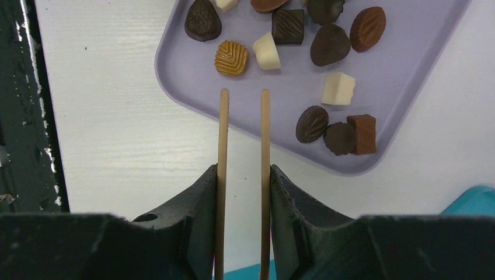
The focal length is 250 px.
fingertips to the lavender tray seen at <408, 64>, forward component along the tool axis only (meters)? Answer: 0.114m
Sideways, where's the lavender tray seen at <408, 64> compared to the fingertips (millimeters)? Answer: 148mm to the right
